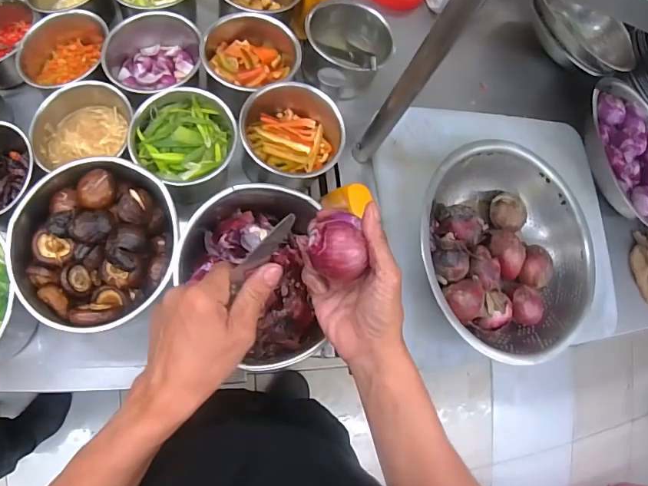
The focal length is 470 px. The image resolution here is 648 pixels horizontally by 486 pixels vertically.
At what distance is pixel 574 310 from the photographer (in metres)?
0.56

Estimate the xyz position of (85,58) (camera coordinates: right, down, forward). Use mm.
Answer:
(-318, -266, 560)

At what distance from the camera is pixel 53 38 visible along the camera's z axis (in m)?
0.54

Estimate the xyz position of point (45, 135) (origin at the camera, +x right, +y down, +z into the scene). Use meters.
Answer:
(-0.330, -0.138, 0.489)

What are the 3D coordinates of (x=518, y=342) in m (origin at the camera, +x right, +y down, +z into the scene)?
(0.251, 0.119, 0.554)

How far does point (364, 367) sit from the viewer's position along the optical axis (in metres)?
0.38

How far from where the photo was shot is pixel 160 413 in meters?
0.32

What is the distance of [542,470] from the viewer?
4.625ft

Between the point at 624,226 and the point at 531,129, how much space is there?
0.33 m

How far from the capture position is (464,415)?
1441mm

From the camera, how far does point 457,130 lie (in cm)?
65.5

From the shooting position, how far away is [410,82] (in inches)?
18.26

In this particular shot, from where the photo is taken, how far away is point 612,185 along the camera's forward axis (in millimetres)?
653

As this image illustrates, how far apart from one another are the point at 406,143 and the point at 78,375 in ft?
1.75
